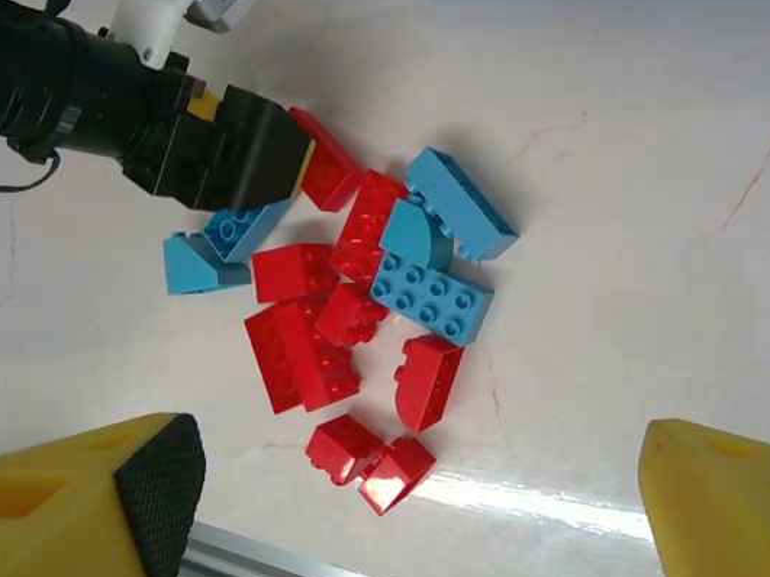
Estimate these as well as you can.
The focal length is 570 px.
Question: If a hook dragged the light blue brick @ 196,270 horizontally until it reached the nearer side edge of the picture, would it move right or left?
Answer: left

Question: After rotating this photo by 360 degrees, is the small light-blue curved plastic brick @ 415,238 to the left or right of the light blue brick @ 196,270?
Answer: right

